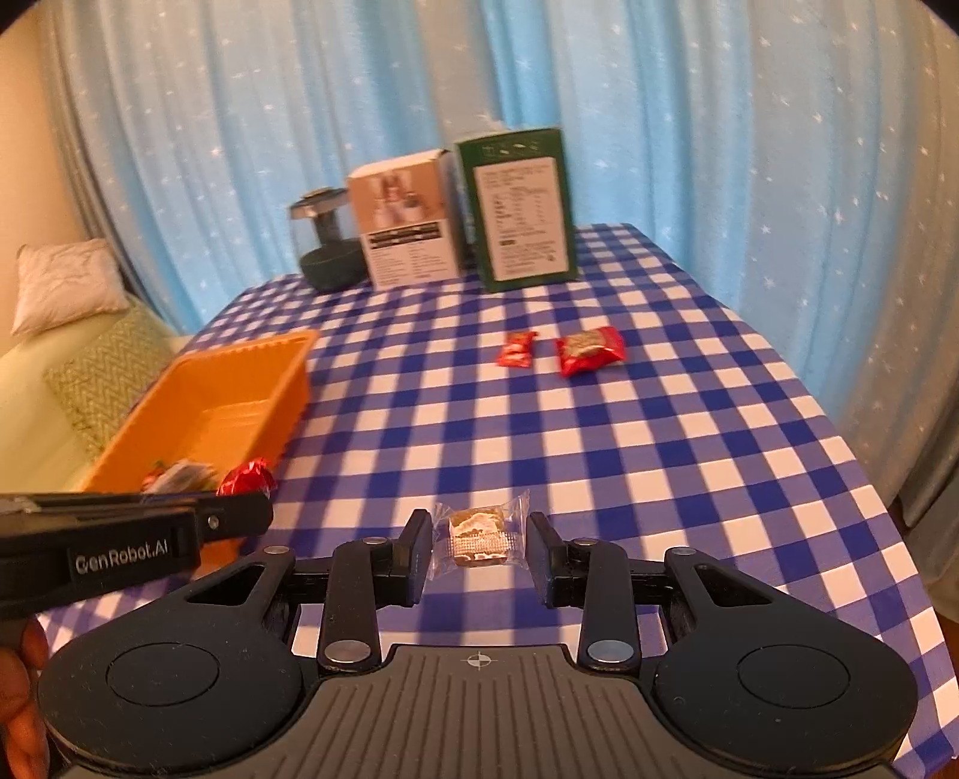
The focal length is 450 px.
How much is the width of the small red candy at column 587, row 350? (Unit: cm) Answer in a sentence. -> The physical width of the small red candy at column 587, row 350 comes out to 3.6 cm.
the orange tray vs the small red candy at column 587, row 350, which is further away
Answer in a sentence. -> Seen from the camera, of the orange tray and the small red candy at column 587, row 350 the further one is the orange tray.
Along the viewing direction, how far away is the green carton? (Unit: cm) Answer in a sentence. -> The z-distance from the camera to the green carton is 47.0 cm.
